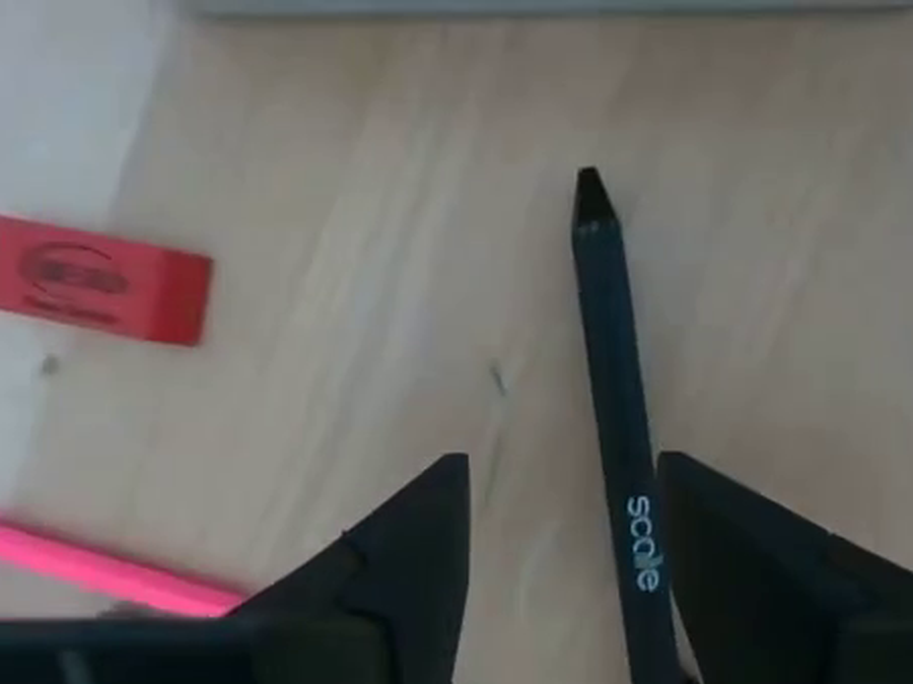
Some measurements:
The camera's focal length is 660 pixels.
- sideways and up-down TCP shift to the small red block eraser: 10cm to the left, 3cm up.
- the thin pink-red pencil sideways distance from gripper: 11cm to the left.
- fingertips → the pen: 2cm.
- Wrist image vertical direction from the tool axis for the thin pink-red pencil: Down.
- the thin pink-red pencil z distance from camera: 15cm.
- range to the small red block eraser: 14cm.
